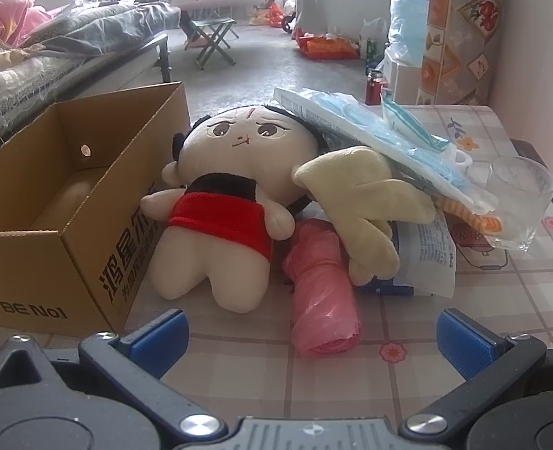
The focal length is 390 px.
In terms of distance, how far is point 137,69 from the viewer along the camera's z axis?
53.14 inches

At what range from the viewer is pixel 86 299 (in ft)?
0.844

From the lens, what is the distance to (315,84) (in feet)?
6.479

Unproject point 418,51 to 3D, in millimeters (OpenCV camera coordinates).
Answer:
(424, -533, 1052)

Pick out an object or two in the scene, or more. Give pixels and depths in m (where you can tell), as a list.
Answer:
- beige soft toy (363,198): 0.280 m
- clear glass (519,198)
- plush doll (218,224): 0.297 m
- desk (550,308): 0.276 m

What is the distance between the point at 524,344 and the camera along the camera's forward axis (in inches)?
2.98

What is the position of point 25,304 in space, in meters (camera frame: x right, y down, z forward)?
(-0.213, 0.066, 0.273)

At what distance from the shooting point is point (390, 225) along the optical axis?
0.961 feet

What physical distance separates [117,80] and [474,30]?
3.722 ft

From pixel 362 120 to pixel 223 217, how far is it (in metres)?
0.148

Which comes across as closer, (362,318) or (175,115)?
(362,318)

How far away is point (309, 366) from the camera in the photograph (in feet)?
0.846

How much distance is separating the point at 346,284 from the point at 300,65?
223.8 cm

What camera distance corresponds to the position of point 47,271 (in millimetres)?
243

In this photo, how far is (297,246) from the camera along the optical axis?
312 mm

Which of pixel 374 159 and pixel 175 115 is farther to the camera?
pixel 175 115

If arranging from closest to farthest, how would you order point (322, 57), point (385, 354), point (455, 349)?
point (455, 349)
point (385, 354)
point (322, 57)

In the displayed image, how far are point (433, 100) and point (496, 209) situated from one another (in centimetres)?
74.4
